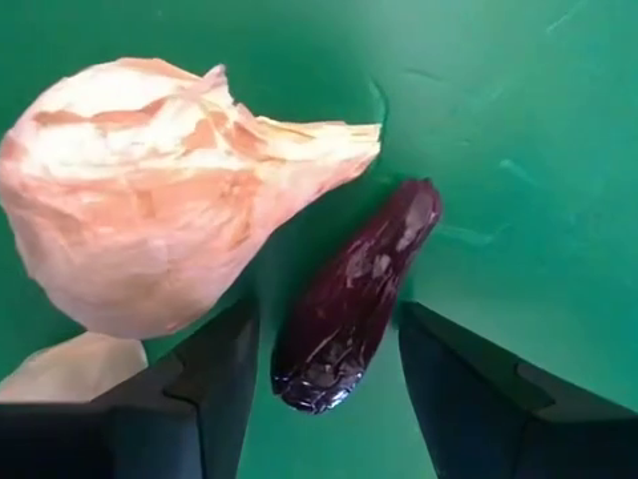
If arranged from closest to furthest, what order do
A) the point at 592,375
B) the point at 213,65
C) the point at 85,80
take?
the point at 85,80, the point at 213,65, the point at 592,375

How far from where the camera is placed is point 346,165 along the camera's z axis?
81mm

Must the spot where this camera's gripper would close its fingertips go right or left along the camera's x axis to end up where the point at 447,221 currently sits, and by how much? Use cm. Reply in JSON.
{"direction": "right", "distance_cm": 2.5}

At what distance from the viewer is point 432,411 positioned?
0.088 m

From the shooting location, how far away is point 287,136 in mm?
75

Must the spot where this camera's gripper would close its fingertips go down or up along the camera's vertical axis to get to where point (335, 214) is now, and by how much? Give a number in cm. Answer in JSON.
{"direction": "up", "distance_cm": 2.5}

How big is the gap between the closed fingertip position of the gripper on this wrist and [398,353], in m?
0.020

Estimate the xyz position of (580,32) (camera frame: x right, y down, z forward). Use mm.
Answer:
(50, -40, 86)

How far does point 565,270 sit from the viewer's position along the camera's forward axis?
0.106 meters

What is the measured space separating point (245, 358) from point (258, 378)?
3.5cm

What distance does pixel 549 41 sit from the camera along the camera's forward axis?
86 millimetres

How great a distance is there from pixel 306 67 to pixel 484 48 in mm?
35

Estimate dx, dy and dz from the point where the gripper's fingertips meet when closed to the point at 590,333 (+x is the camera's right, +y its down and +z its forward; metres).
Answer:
(0.066, 0.005, 0.004)

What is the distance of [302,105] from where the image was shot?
0.288 feet

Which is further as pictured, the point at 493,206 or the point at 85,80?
the point at 493,206

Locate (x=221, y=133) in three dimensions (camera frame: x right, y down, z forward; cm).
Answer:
(-1.5, -1.6, 6.6)

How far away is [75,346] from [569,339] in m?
0.122

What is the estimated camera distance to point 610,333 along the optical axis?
0.114 meters

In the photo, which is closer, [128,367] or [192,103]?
[192,103]

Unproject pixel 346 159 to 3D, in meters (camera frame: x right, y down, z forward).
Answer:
(0.005, -0.015, 0.080)

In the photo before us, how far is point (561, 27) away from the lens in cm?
8.5

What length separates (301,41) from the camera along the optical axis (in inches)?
3.28

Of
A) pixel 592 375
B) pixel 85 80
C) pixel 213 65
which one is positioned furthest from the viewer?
pixel 592 375

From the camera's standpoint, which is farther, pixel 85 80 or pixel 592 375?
pixel 592 375

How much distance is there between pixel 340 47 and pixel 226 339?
2.36 inches

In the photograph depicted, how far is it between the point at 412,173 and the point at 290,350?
46mm

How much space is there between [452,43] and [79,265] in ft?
0.255
